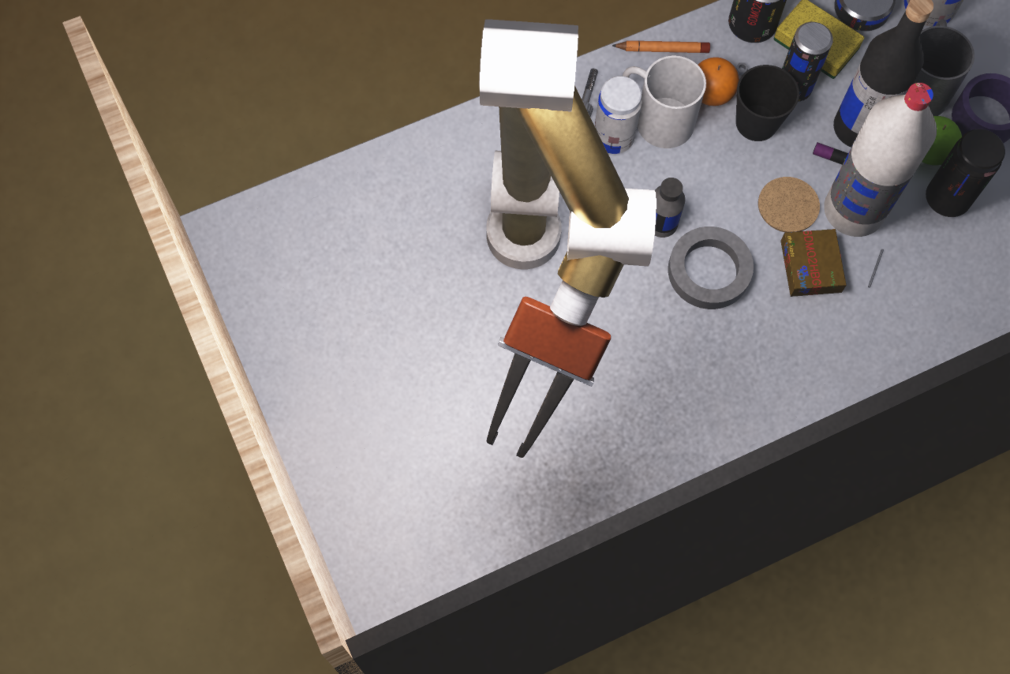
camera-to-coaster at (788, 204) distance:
6.2 ft.
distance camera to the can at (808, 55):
6.0 ft.
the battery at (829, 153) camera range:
6.2 ft.
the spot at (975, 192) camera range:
5.9 ft.
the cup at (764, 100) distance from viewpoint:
6.3 ft.
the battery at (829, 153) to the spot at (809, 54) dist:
0.5 ft.
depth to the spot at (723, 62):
6.2 ft.
